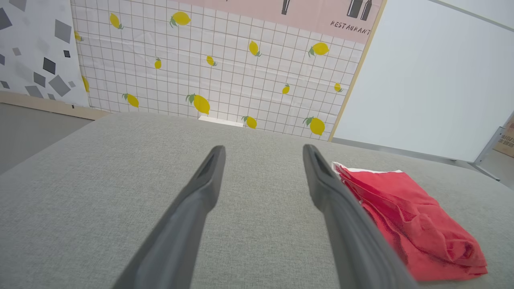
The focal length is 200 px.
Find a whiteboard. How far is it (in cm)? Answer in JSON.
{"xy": [431, 104], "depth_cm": 105.1}
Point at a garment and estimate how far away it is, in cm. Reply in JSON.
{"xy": [438, 250], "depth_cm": 20.0}
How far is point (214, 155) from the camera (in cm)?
9.7
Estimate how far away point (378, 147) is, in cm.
118.3
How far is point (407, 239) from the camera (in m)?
0.208
